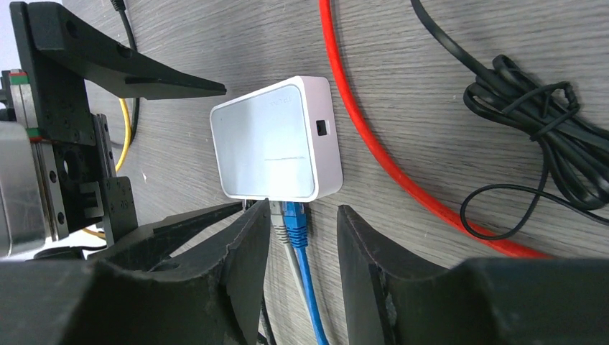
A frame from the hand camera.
**Question:** depth from camera for the spot at (247, 145)
Report lengths in mm.
**Answer:** 206

**Question:** I'm trying to tell which is farther from the camera, the spot at (62, 44) or the spot at (103, 85).
**Answer:** spot at (103, 85)

**Question:** Depth to the spot at (396, 52), please. Report lengths in mm.
**Answer:** 147

